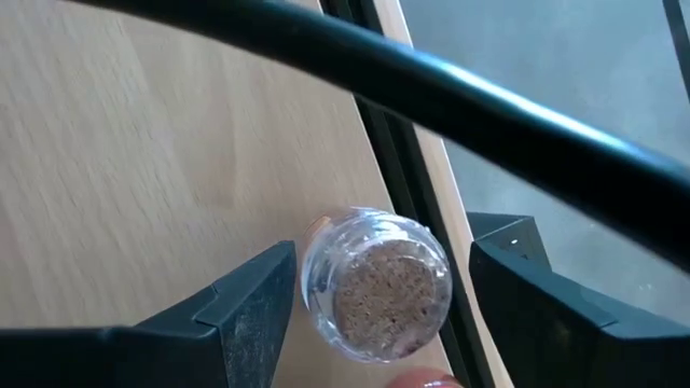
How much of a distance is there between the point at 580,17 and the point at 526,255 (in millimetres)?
1048

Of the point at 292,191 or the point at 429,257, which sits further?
the point at 292,191

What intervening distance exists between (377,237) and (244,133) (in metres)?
0.07

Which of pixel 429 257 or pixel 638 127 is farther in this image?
pixel 638 127

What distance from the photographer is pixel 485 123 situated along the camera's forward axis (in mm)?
39

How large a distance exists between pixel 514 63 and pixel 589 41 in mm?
302

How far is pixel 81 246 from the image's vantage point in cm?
12.1

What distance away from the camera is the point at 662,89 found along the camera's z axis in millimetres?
1214

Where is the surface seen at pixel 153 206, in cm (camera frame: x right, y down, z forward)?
(-7.2, 0.4, 12.6)

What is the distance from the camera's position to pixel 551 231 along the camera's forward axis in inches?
43.79

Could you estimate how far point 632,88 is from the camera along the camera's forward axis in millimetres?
1186

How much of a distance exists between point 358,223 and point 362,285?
21 millimetres

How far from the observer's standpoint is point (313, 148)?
0.14 metres

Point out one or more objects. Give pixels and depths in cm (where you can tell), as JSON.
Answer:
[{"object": "cork lid", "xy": [376, 286], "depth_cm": 9.5}, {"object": "black wire rail", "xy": [432, 87]}]

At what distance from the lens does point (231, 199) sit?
0.431ft

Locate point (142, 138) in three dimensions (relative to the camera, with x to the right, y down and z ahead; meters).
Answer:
(-0.075, -0.021, 0.125)

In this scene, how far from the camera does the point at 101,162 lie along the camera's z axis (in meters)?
0.12

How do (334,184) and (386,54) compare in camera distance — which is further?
(334,184)
